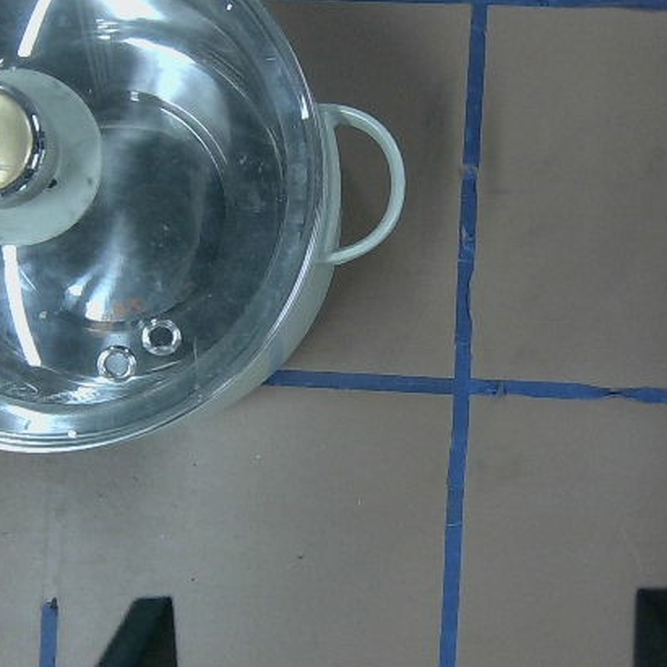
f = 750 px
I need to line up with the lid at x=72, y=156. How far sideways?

Left 120 millimeters.

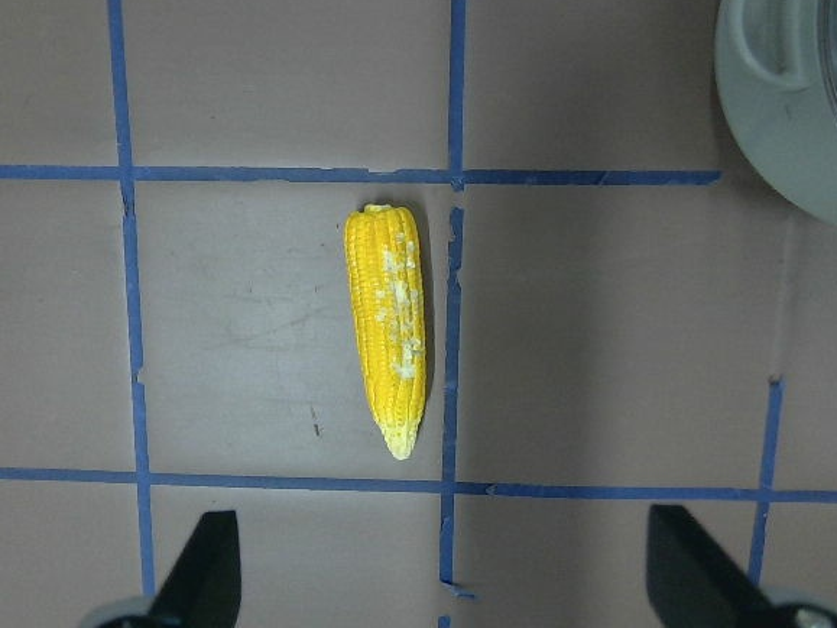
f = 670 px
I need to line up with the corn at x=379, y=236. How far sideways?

Left 17 millimeters.

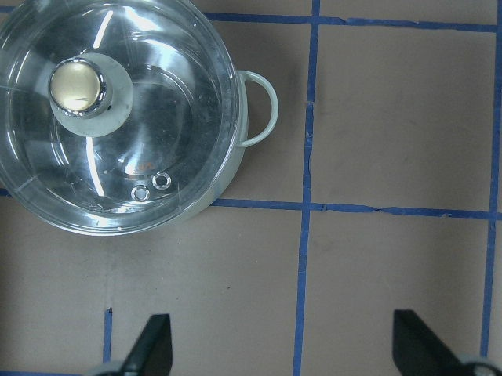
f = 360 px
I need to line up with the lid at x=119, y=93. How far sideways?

Left 122 millimeters.

